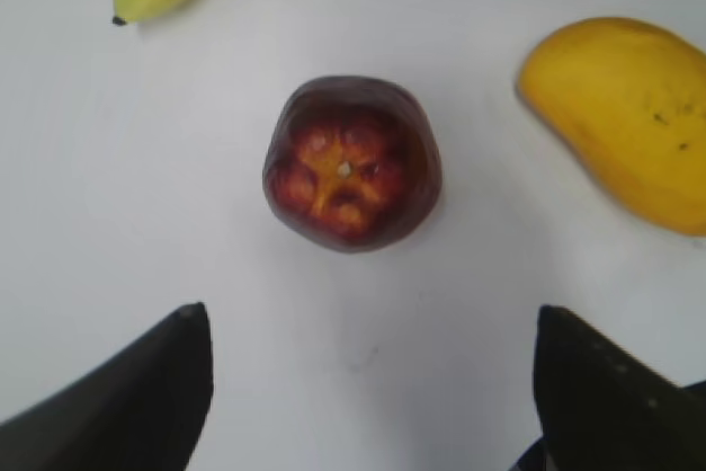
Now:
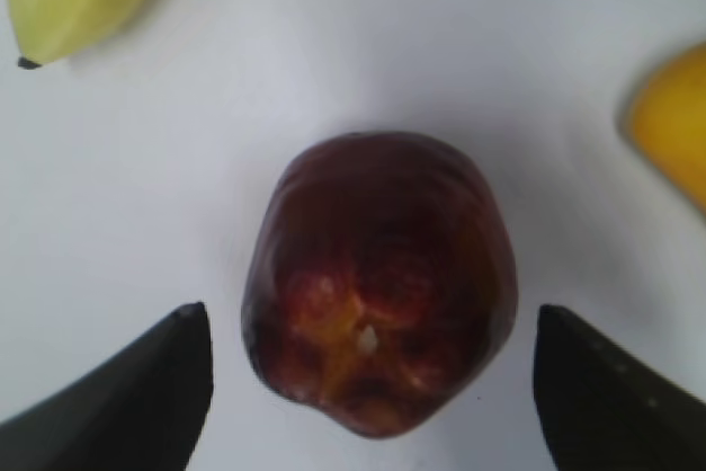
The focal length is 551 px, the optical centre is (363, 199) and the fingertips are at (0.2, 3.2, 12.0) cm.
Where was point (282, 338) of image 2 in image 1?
[293, 166]
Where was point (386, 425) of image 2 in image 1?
[355, 222]
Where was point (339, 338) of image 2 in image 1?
[327, 169]
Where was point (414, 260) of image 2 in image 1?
[375, 124]
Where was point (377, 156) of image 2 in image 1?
[347, 80]
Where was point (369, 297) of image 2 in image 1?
[346, 144]
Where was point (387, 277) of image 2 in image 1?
[358, 132]
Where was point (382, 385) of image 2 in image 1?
[353, 197]
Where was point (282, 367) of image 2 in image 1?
[292, 182]
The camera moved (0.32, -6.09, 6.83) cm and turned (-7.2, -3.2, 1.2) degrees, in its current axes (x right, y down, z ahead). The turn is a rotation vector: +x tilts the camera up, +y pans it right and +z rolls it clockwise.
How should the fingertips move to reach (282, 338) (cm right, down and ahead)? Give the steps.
Same point in image 1: (293, 166)
Lens distortion: small
Without the rotation = (293, 166) rotated by (7.2, 3.2, -1.2) degrees = (322, 97)
Shift in y = 97 − 338 = -241 px
Pixels from centre = 97 − 199 = -102 px
Depth = (focal length × move down − pixels from centre × move ahead) ÷ shift = (551 × (-6.09) − (-102) × 6.83) ÷ (-241) = (-3355.59 − (-696.66)) ÷ (-241) = -2658.93 ÷ (-241) = 11.0 cm
Right of the camera = (x − centre x) × depth ÷ focal length = (282 − 363) × 11.0 ÷ 551 = -1.6 cm
Down from the camera = (y − centre y) × depth ÷ focal length = (338 − 199) × 11.0 ÷ 551 = 2.8 cm
Offset = (right, down, depth) − fingertips = (-1.6, 2.8, 11.0) − (0.2, 3.2, 12.0) = (-1.8, -0.4, -1.0) cm
Is that point where the fingertips would close? yes
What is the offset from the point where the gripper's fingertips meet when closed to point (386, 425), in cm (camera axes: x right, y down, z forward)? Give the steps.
Same point in image 1: (355, 222)
Lens distortion: small
Without the rotation = (355, 222) rotated by (7.2, 3.2, -1.2) degrees = (386, 152)
Shift in y = 152 − 425 = -273 px
Pixels from centre = 152 − 199 = -47 px
Depth = (focal length × move down − pixels from centre × move ahead) ÷ shift = (551 × (-6.09) − (-47) × 6.83) ÷ (-273) = (-3355.59 − (-321.01)) ÷ (-273) = -3034.58 ÷ (-273) = 11.1 cm
Right of the camera = (x − centre x) × depth ÷ focal length = (386 − 363) × 11.1 ÷ 551 = 0.5 cm
Down from the camera = (y − centre y) × depth ÷ focal length = (425 − 199) × 11.1 ÷ 551 = 4.6 cm
Offset = (right, down, depth) − fingertips = (0.5, 4.6, 11.1) − (0.2, 3.2, 12.0) = (0.3, 1.4, -0.9) cm
Is that point where the fingertips would close? yes
